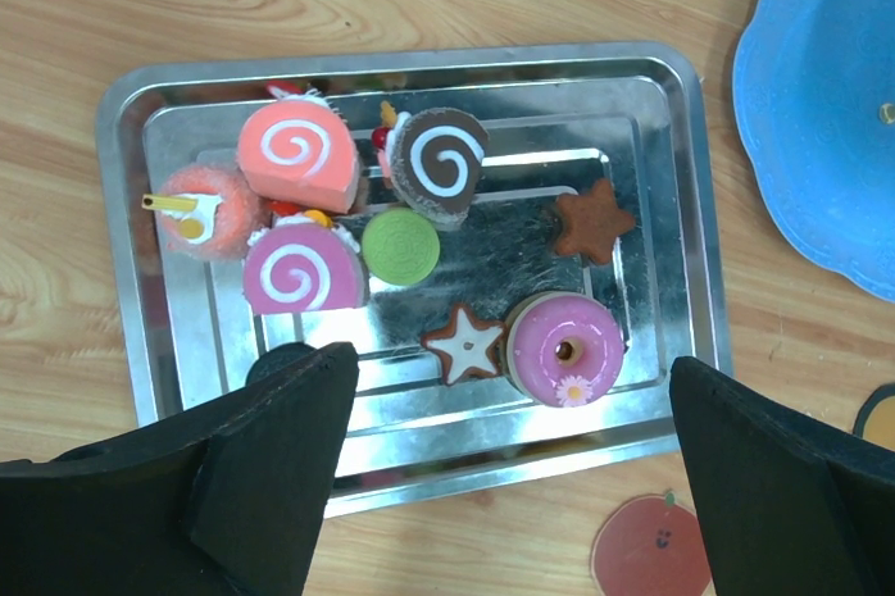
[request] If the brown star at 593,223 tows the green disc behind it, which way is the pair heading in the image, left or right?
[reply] Right
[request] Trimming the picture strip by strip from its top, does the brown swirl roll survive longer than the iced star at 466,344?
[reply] No
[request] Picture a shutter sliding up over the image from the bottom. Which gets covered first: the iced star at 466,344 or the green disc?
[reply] The iced star
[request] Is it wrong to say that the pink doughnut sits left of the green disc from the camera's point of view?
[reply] Yes
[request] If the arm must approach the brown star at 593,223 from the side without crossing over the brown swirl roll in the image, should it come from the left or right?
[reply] Right
